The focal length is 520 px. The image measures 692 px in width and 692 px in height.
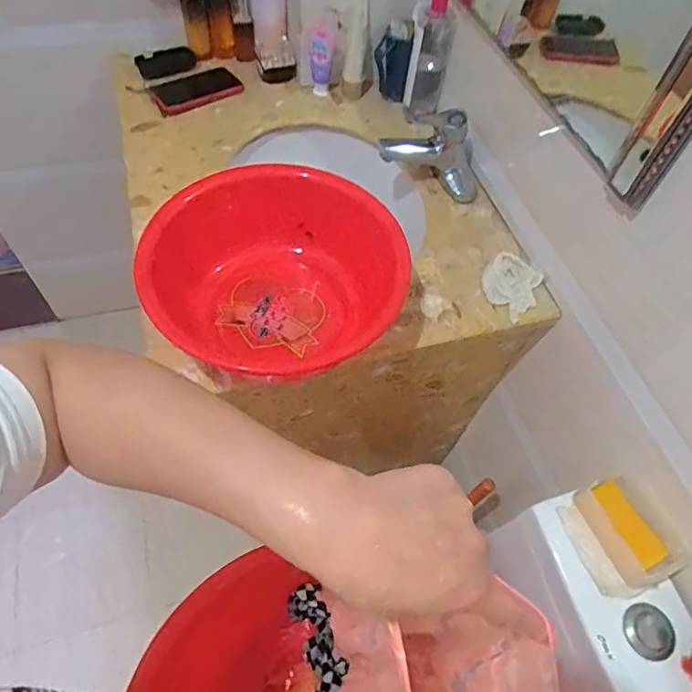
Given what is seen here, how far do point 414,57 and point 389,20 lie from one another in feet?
0.312

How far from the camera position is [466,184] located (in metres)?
0.882

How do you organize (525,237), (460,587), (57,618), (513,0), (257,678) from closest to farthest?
(460,587), (257,678), (525,237), (513,0), (57,618)

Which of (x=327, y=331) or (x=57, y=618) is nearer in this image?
(x=327, y=331)

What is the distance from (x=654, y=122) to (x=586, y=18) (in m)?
0.998

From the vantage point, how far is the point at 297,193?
2.400ft

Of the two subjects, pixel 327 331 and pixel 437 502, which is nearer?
pixel 437 502

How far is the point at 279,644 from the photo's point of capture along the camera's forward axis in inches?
32.80

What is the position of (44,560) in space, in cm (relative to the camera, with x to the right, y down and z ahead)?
(-81.1, 57.6, 140.3)

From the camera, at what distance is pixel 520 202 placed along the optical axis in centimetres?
91.9

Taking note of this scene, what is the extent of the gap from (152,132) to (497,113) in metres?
0.621

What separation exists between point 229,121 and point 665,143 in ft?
2.448

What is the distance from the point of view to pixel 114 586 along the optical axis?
1455 mm

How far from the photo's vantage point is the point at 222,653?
32.48 inches

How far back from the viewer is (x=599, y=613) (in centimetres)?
63.7

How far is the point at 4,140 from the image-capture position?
99.3 cm

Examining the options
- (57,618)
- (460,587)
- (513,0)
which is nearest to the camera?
(460,587)

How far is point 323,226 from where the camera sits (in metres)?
0.762

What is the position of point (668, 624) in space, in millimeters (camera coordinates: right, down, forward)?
(382, 330, 618)

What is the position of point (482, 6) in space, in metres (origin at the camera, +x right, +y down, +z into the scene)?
(0.270, -0.670, 1.031)

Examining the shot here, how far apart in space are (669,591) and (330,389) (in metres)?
0.503

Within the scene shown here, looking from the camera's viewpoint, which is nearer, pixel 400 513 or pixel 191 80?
pixel 400 513

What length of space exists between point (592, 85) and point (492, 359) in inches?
28.23
